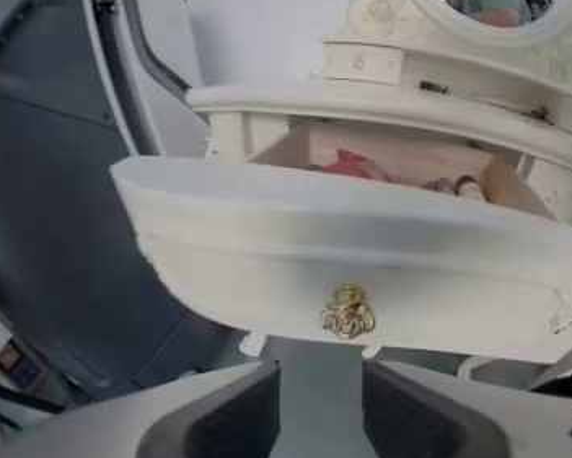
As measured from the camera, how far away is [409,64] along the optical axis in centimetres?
44.9

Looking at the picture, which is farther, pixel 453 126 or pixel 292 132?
pixel 292 132

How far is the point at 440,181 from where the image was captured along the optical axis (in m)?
0.345

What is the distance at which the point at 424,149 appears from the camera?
34.0 centimetres

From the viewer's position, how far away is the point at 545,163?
21.4 centimetres

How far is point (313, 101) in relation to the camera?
27.6cm

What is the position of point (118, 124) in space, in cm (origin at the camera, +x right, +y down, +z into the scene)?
(-29.9, -18.5, 38.7)

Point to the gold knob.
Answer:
[349, 310]

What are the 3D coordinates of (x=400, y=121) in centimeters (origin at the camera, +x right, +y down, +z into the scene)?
(12.9, -12.7, 25.4)

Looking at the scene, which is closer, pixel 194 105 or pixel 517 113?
pixel 194 105

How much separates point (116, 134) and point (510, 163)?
2.088 feet

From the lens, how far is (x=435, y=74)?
458mm

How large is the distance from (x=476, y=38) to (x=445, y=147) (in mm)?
397

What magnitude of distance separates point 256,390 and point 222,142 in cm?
37.0

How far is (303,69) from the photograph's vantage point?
2.032 ft

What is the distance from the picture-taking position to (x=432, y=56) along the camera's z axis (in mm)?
403

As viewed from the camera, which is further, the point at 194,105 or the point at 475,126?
the point at 194,105

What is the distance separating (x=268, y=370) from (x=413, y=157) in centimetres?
37.5
